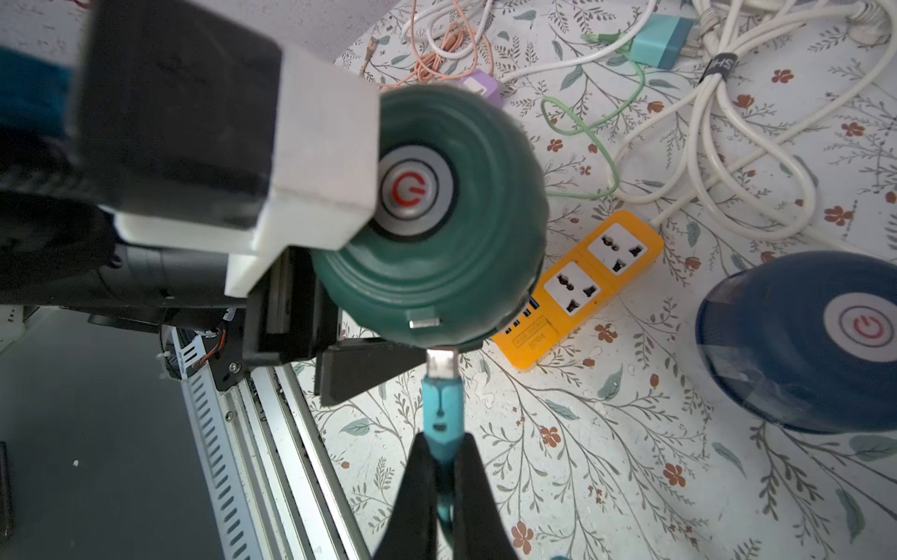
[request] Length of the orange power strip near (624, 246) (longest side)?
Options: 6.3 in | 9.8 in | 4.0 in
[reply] 6.3 in
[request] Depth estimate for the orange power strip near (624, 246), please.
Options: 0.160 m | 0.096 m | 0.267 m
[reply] 0.267 m
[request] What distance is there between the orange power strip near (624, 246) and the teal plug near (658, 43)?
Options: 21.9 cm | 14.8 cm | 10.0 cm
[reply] 21.9 cm
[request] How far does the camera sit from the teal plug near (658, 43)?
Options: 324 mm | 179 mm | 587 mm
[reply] 324 mm
